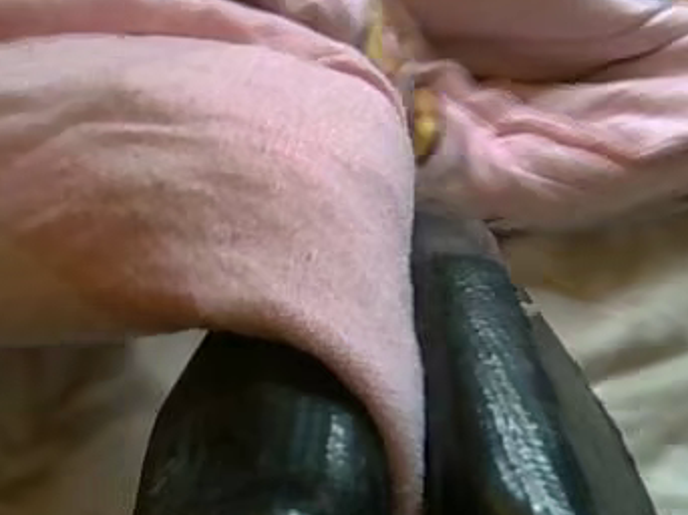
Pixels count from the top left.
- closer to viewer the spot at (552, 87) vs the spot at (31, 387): The spot at (31, 387).
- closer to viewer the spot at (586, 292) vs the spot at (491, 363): The spot at (491, 363).
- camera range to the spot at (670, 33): 0.38 m.
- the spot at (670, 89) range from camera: 0.37 m.
